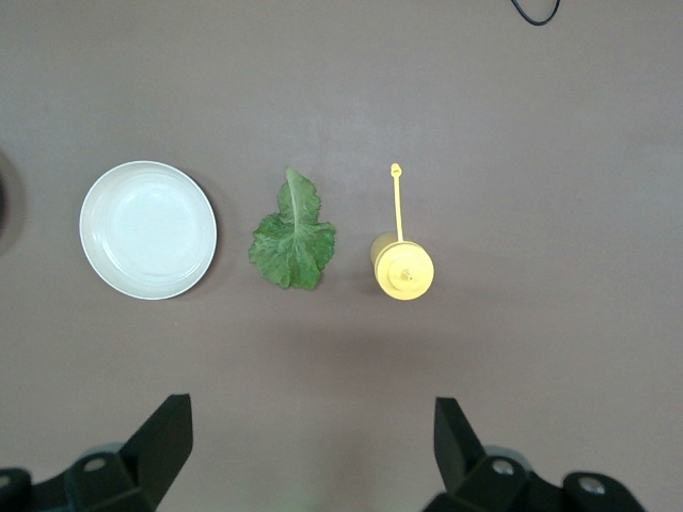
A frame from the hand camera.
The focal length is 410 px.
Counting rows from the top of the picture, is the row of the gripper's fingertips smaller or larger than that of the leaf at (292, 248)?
Larger.

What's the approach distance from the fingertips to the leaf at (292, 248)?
44.1 centimeters.

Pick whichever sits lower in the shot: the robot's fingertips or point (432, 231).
The robot's fingertips.

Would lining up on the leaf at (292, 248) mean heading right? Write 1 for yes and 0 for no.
0

